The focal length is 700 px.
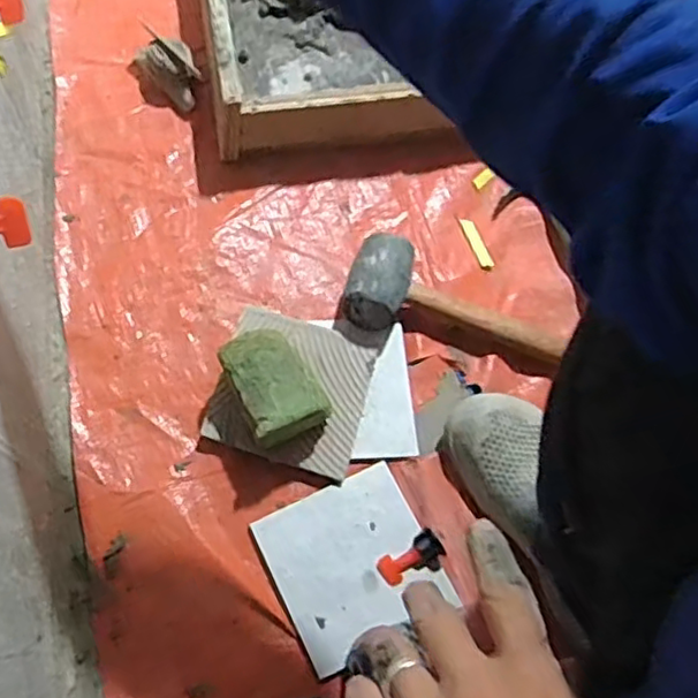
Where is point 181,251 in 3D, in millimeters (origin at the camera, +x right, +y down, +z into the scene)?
(-194, -111, 768)

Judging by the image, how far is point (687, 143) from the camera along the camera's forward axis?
0.280m

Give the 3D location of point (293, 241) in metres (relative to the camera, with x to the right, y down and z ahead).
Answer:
(-0.071, -0.124, 0.798)

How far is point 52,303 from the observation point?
707mm

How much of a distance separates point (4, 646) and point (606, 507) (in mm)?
408

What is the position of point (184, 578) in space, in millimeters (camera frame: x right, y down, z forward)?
(-162, 219, 661)

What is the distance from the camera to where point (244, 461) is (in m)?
0.701

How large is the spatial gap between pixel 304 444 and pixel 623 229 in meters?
0.455

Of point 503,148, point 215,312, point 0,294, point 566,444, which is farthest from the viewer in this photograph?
point 215,312

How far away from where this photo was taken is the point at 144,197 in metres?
0.781

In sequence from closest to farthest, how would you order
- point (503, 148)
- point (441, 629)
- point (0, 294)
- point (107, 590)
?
point (441, 629)
point (503, 148)
point (0, 294)
point (107, 590)

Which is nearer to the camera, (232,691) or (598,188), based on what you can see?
(598,188)

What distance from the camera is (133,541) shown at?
65.7cm

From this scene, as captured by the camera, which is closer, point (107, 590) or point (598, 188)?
point (598, 188)

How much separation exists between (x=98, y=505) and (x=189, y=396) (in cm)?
14.2

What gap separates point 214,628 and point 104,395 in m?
0.251

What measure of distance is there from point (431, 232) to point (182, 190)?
0.290 meters

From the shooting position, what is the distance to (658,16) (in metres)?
0.296

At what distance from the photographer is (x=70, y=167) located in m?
0.773

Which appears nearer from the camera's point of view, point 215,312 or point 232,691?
point 232,691

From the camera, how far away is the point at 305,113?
769 millimetres

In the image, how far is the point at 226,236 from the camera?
30.77 inches

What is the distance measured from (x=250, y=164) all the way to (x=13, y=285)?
0.345 meters
